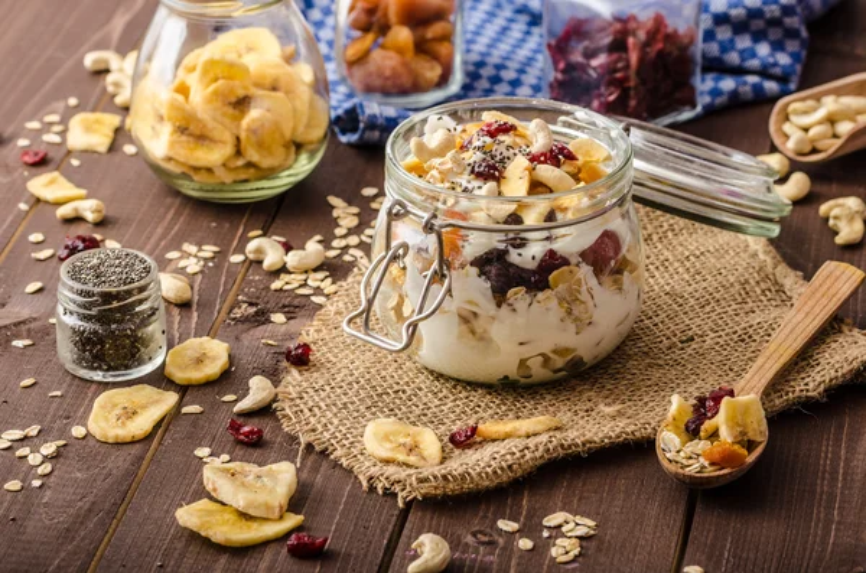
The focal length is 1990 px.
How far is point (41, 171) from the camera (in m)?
0.999
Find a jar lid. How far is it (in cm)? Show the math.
Position in the image: (705, 181)
Opposite edges: (618, 119), (785, 215)
Apparent size = sqrt((785 - 618)^2 + (215 - 119)^2) = 193 px
Real size ≈ 8.4 cm
Distance = focal length * real size / apparent size = 1990 * 8.4 / 193 = 86.6 cm
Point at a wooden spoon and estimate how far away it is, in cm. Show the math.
Position in the image: (780, 357)
Opposite edges: (687, 484), (846, 264)
Apparent size = sqrt((846 - 687)^2 + (484 - 264)^2) = 271 px
Real size ≈ 11.3 cm
Distance = focal length * real size / apparent size = 1990 * 11.3 / 271 = 83.0 cm
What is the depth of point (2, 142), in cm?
102.4
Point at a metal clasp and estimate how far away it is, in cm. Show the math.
Position in the image: (380, 279)
Opposite edges: (378, 345), (429, 214)
Apparent size = sqrt((429 - 378)^2 + (345 - 214)^2) = 141 px
Real size ≈ 5.6 cm
Distance = focal length * real size / apparent size = 1990 * 5.6 / 141 = 79.0 cm
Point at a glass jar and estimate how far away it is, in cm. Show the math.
Position in the image: (539, 254)
Opposite edges: (344, 324), (759, 163)
Apparent size = sqrt((759 - 344)^2 + (324 - 163)^2) = 445 px
Real size ≈ 17.7 cm
Distance = focal length * real size / apparent size = 1990 * 17.7 / 445 = 79.2 cm
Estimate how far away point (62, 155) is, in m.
1.015
